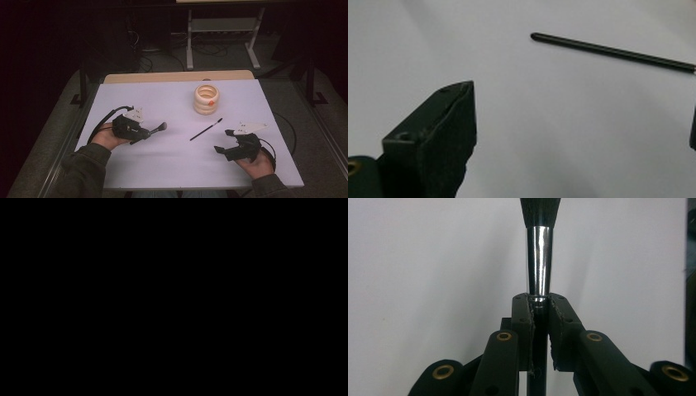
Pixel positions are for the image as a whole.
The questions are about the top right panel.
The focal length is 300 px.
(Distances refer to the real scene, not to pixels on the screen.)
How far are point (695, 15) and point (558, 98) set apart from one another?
0.412 ft

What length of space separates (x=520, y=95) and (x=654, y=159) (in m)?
0.088

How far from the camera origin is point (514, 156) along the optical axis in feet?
0.557

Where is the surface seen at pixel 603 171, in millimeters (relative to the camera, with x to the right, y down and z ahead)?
(44, 39, 157)

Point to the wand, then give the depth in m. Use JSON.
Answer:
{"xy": [648, 57], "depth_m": 0.187}

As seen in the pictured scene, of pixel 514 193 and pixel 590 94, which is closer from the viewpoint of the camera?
pixel 514 193

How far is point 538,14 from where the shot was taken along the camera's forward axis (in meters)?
0.229

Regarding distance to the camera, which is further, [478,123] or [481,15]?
[481,15]

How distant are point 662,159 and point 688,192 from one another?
20mm

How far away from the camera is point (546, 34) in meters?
0.211

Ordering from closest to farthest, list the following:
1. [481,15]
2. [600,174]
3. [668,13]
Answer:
[600,174] < [668,13] < [481,15]

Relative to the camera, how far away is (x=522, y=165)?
16.6 centimetres

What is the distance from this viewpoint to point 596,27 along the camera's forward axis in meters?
0.213

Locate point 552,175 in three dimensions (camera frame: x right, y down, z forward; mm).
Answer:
(17, 41, 160)

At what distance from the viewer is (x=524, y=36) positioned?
219 millimetres

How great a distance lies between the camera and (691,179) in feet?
0.480

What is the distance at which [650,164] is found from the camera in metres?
0.154

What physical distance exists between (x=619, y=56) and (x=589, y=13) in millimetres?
49
